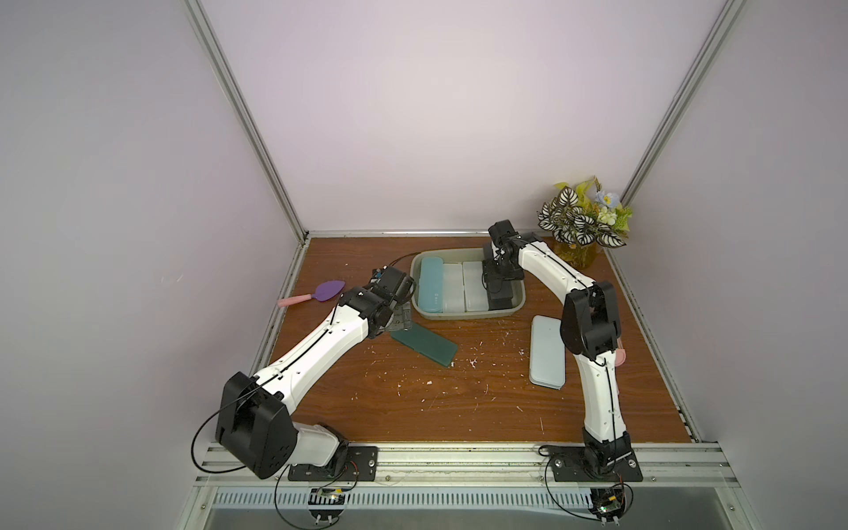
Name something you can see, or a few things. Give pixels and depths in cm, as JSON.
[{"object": "artificial plant in amber vase", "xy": [581, 219], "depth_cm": 88.9}]
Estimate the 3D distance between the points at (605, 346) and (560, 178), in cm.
65.6
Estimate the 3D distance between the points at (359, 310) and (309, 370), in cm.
12.8
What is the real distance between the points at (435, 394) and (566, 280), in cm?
47.1
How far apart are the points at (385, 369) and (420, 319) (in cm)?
17.9
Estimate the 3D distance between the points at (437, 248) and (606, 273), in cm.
60.5
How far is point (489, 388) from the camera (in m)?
0.866
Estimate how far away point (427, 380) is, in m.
0.880
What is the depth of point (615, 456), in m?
0.653
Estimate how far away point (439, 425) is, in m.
0.812
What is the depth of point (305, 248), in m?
1.228
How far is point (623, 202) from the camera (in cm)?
111.3
